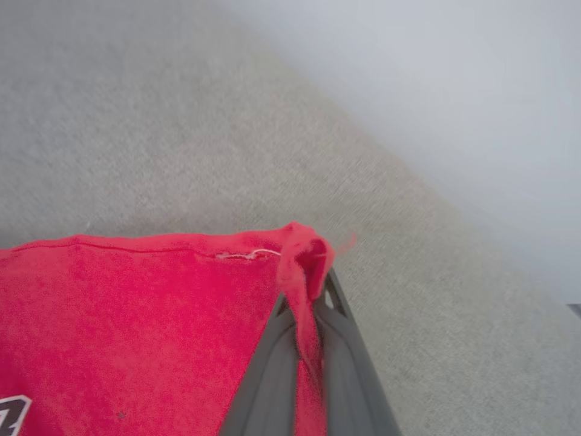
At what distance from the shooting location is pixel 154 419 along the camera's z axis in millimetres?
169

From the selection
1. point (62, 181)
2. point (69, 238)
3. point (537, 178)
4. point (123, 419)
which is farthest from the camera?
point (537, 178)

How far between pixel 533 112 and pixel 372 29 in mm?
198

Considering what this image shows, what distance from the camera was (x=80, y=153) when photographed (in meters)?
0.232

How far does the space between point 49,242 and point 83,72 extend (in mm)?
145

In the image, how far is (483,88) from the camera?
1.024ft

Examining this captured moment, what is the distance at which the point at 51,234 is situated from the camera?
0.213 m

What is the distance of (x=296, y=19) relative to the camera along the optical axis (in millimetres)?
403

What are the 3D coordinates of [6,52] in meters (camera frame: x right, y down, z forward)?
(-0.233, -0.135, 0.256)

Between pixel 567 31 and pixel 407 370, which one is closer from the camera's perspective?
pixel 407 370

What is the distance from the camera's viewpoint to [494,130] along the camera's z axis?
1.105 feet

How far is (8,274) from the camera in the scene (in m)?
0.189

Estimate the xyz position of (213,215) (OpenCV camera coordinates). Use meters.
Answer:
(-0.057, -0.002, 0.226)

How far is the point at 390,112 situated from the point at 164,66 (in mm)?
283

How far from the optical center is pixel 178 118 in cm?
25.0

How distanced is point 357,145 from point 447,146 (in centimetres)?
20.5

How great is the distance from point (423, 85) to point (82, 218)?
375 mm

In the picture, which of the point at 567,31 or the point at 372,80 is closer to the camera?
the point at 567,31

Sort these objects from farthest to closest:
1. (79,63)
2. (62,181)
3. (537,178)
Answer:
1. (537,178)
2. (79,63)
3. (62,181)

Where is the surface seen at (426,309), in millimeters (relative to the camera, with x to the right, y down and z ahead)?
(106, 71, 221)

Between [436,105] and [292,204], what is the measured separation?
0.257 metres

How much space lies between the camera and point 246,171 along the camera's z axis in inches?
9.51

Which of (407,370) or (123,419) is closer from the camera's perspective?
(123,419)
